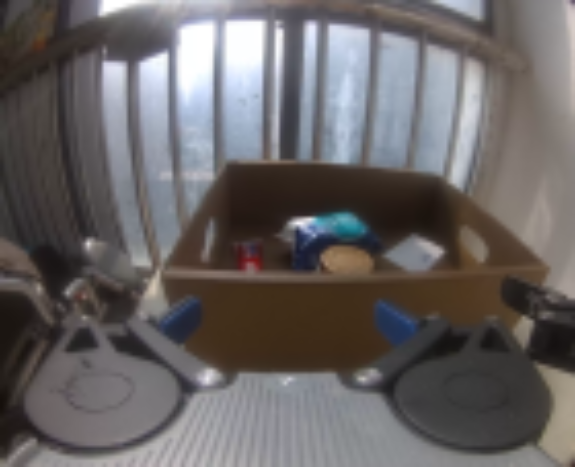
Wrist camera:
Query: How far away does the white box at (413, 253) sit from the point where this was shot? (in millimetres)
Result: 359
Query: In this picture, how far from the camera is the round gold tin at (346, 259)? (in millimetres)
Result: 291
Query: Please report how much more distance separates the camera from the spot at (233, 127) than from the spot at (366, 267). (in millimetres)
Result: 356
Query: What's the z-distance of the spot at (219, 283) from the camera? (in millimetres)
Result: 174
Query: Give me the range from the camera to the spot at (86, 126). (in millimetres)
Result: 596
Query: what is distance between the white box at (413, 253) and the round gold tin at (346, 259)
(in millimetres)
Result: 134
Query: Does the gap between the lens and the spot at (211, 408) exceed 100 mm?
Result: No
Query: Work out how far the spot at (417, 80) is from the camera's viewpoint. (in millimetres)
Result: 547
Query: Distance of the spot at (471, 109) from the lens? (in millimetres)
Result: 618
